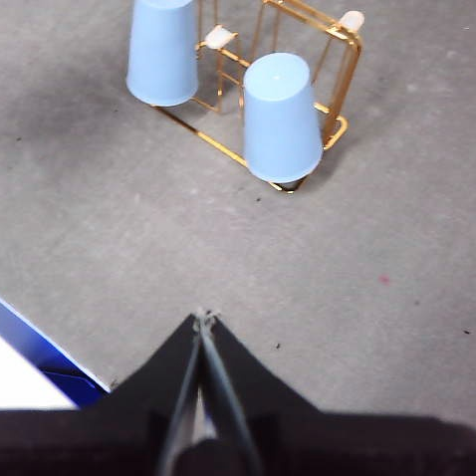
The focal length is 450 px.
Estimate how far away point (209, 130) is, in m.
0.545
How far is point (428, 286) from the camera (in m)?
0.462
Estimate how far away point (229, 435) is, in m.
0.087
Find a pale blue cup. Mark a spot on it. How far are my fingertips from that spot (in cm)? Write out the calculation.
Where the fingertips would meet: pixel (205, 324), depth ≈ 13.4 cm
Pale blue cup: pixel (161, 69), depth ≈ 45.0 cm
Forward = object depth - fingertip depth = 45.0 - 13.4 = 31.6 cm
Right of the fingertips ≈ -4.4 cm
Down from the fingertips ≈ -19.4 cm
Straight-line distance = sqrt(forward^2 + right^2 + down^2) = sqrt(31.6^2 + (-4.4)^2 + (-19.4)^2) = 37.3 cm
